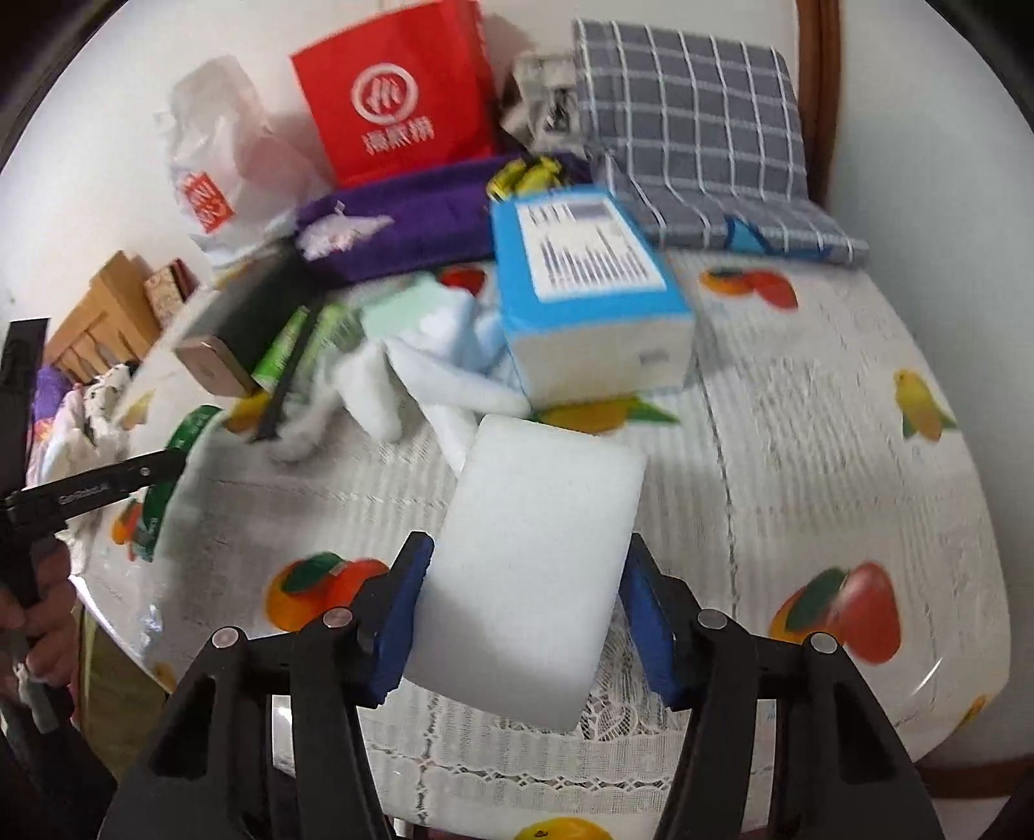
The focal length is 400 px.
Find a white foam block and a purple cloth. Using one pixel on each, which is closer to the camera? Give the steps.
White foam block: at (518, 593), depth: about 9.4 cm
Purple cloth: at (439, 208), depth: about 39.0 cm
Comparison: 9.4 < 39.0
Closer to the camera: white foam block
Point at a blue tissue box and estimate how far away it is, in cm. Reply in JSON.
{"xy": [598, 319], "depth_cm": 16.7}
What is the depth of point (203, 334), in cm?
21.8
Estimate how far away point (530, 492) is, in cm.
10.6
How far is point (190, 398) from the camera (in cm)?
28.1
